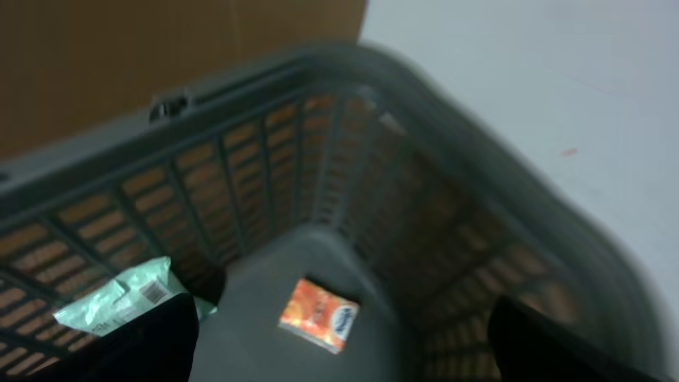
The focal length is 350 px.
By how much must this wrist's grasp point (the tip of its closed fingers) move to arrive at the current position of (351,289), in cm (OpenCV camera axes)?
(1.2, 8.2, 31.5)

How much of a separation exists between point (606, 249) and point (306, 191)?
0.867 feet

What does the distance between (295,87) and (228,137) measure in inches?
2.41

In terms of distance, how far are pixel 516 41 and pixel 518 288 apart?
0.278 m

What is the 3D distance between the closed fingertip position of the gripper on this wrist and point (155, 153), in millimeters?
175

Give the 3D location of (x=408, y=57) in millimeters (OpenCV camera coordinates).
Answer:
(97, -193, 496)

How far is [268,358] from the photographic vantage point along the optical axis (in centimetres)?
36.1

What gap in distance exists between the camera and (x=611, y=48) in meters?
0.321

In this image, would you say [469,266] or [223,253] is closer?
[469,266]

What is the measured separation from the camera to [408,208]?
0.306 m

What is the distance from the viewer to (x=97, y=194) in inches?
8.07

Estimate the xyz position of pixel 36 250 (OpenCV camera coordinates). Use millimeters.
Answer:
(-183, 35, 204)

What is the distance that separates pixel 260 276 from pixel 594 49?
0.421 m

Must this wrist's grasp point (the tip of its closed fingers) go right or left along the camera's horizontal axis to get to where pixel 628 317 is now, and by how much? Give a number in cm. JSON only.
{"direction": "right", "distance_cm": 15.6}

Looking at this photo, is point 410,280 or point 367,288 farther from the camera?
point 367,288

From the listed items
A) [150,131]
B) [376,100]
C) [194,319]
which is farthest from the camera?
[376,100]

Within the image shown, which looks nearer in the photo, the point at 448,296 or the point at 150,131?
the point at 150,131

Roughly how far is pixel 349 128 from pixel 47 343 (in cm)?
30.0

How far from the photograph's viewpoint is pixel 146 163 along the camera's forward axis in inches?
8.44

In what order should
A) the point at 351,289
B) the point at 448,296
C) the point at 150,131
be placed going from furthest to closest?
the point at 351,289 → the point at 448,296 → the point at 150,131

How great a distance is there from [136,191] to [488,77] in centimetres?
40.1

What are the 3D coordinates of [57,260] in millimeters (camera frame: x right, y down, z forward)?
(-184, 44, 220)

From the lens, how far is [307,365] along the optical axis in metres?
0.361

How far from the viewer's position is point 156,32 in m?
0.325

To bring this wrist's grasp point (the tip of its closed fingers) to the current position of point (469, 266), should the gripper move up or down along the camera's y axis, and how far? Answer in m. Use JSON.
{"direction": "down", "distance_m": 0.028}

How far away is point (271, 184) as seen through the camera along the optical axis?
32.6 cm

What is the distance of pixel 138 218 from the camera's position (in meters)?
0.242
